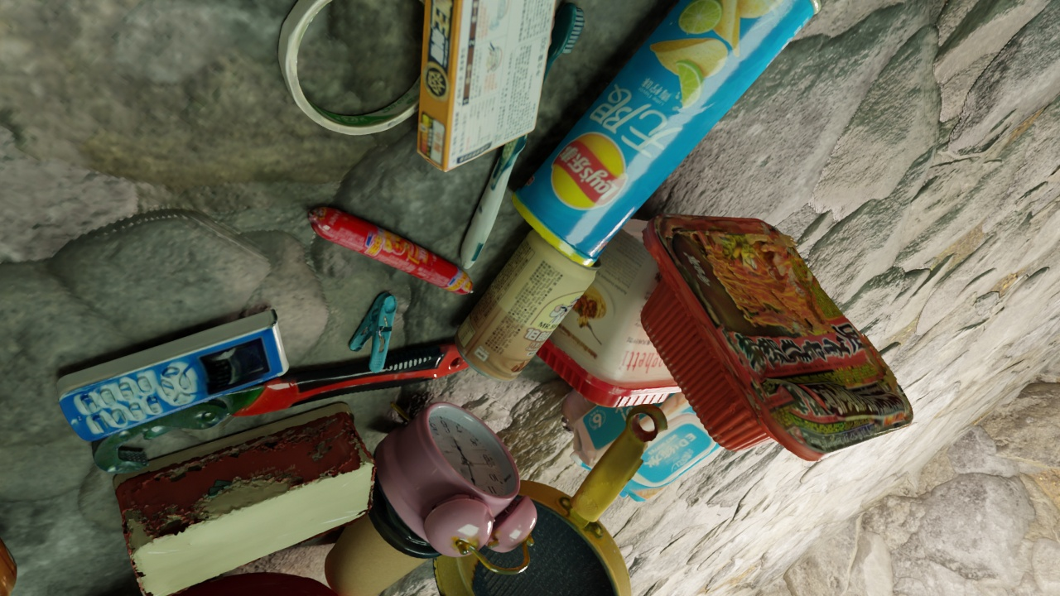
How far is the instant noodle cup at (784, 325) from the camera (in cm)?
51.5
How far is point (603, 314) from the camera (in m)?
0.544
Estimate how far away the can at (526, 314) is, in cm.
56.2
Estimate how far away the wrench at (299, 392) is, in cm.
53.8
